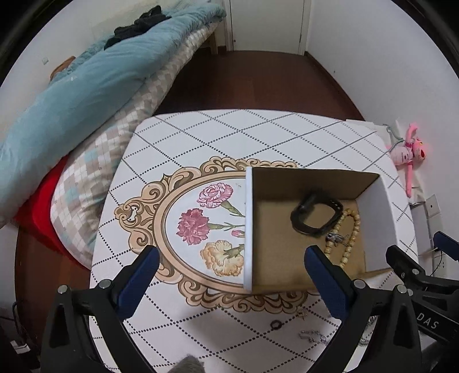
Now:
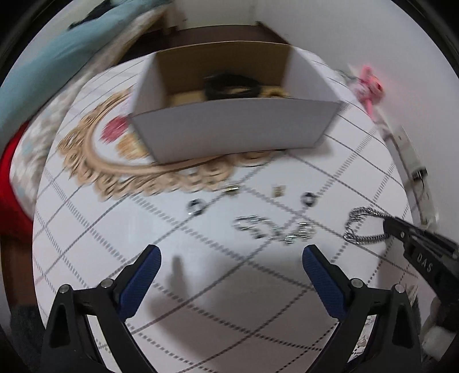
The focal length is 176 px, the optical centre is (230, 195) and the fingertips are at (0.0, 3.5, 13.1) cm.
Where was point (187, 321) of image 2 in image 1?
out of view
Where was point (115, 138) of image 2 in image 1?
[197, 241]
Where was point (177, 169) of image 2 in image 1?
[265, 294]
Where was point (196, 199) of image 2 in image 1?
[277, 319]
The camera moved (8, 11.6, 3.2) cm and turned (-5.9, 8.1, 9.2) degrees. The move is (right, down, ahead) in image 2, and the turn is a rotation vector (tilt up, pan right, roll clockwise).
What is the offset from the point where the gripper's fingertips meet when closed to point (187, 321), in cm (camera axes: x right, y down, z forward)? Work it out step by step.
Same point in image 1: out of view, so can't triangulate
Depth ≈ 11.6 cm
Right of the camera ≈ -3.6 cm
Down from the camera ≈ 10.5 cm
Offset = (right, down, depth) - fingertips = (-3.6, 10.5, 11.6) - (0.0, 3.5, 13.1) = (-3.6, 7.0, -1.5) cm
Between the fingers? no
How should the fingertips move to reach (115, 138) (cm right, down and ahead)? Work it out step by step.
Same point in image 1: (197, 241)
Lens distortion: too large to triangulate
Depth ≈ 17.7 cm
Right of the camera ≈ -14.5 cm
Down from the camera ≈ -7.1 cm
Offset = (right, down, depth) - fingertips = (-14.5, -7.1, 17.7) - (0.0, 3.5, 13.1) = (-14.5, -10.6, 4.6) cm
Between the fingers? no
